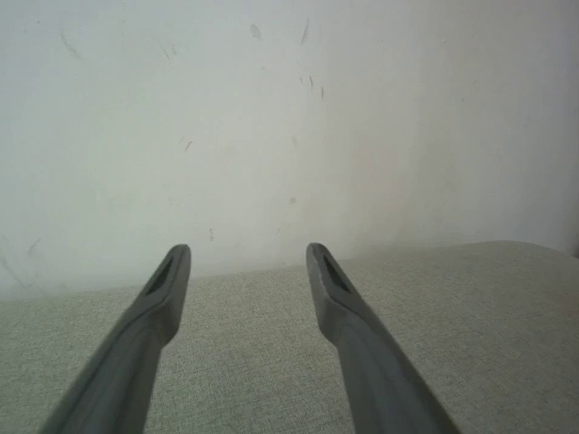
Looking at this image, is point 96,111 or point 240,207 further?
point 240,207

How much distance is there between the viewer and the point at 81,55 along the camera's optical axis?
0.287 metres

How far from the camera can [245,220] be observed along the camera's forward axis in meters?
0.437

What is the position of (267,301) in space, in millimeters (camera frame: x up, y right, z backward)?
(-79, -21, -281)

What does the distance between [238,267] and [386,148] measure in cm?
29.8

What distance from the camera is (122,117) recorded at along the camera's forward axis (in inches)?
12.80

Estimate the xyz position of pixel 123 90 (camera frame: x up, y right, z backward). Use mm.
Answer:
(143, -187, -315)

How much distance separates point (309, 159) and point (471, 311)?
26.5 centimetres

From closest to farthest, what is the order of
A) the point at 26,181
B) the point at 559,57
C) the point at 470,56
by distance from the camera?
the point at 26,181 → the point at 470,56 → the point at 559,57

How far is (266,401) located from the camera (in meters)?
0.181

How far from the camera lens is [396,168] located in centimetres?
50.6

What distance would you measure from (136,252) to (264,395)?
290 millimetres

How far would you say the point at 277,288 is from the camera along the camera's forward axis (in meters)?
0.306

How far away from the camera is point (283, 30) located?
35.7 centimetres

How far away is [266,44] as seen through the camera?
1.167ft

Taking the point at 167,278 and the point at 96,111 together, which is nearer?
the point at 167,278

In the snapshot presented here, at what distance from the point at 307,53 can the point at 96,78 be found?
253mm

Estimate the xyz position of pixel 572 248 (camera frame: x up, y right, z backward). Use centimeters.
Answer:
(-8.3, 73.9, -82.6)

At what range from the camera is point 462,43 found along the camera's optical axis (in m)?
0.462

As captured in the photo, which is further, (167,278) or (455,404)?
(455,404)

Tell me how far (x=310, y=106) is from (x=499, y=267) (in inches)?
12.51

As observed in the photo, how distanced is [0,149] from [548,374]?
538mm

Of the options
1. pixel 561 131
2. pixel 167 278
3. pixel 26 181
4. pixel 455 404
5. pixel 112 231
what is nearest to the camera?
pixel 167 278
